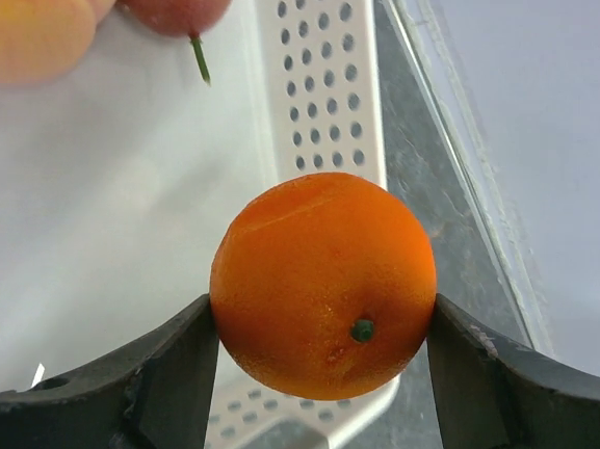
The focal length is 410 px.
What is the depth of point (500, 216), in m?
0.518
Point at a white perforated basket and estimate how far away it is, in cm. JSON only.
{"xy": [126, 161], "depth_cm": 20.0}
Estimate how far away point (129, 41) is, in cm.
19.4
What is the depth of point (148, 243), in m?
0.212
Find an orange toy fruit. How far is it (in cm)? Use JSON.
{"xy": [324, 274], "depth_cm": 10.8}
